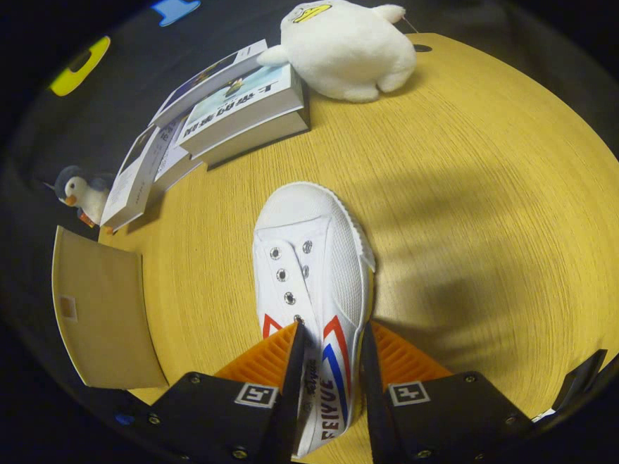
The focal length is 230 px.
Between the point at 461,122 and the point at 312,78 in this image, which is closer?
the point at 461,122

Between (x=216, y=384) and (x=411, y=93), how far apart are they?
0.330 meters

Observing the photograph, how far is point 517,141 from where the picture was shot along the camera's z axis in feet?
0.454

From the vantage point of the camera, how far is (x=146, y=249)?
1.091ft

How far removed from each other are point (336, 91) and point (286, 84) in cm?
6.4

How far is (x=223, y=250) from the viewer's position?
0.243m

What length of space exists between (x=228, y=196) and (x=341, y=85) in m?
0.201

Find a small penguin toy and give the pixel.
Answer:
(80, 191)

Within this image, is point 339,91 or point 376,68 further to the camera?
point 339,91

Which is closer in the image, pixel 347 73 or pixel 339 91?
pixel 347 73

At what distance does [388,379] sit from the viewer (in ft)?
0.246

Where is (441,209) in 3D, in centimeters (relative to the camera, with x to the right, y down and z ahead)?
(10.2, -2.1, 15.9)

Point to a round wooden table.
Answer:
(510, 209)

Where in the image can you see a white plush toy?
(344, 47)

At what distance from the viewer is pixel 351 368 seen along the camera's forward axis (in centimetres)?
11.4

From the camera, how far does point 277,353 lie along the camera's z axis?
0.345 feet

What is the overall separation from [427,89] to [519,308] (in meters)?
0.278

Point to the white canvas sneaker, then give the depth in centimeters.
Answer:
(313, 272), 14.1 centimeters

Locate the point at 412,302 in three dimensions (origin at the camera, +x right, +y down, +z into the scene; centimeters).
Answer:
(7.3, 5.8, 14.8)

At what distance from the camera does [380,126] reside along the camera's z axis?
20.7 centimetres

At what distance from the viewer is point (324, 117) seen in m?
0.243
